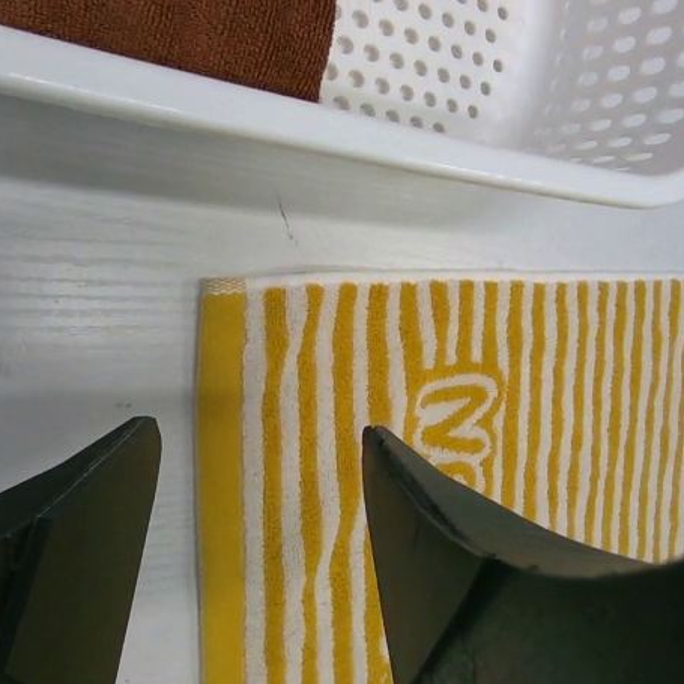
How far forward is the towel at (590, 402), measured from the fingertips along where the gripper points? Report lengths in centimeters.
Roughly 9.9 cm.
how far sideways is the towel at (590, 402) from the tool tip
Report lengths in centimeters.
Approximately 16.4 cm to the right.
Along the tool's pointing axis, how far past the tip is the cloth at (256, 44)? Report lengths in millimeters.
That'd be 62 mm.
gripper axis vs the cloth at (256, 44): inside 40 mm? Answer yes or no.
No.
